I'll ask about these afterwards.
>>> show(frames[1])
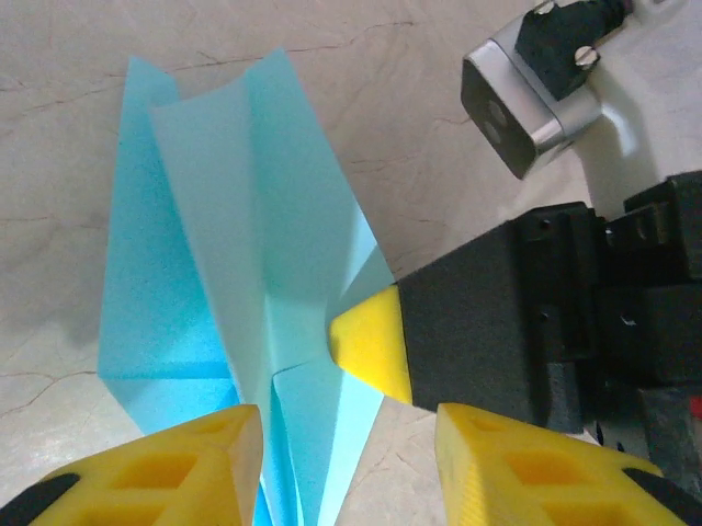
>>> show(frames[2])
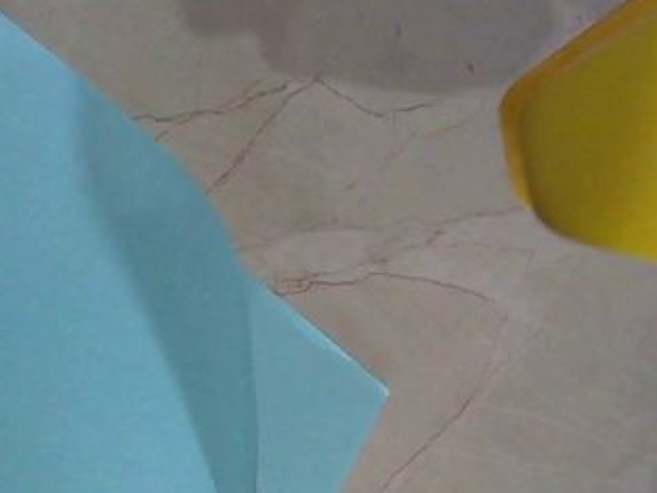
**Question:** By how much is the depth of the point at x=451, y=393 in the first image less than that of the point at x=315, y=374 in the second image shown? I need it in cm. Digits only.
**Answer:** 3

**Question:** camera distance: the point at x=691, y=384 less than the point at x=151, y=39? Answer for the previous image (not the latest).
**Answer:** yep

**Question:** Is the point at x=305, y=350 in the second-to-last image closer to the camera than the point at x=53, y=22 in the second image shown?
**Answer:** nope

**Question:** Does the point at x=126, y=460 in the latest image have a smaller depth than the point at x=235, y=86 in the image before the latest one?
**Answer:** yep

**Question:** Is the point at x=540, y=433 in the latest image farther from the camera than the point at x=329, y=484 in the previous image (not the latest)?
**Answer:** yep

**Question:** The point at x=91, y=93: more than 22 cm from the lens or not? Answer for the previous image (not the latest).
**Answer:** nope

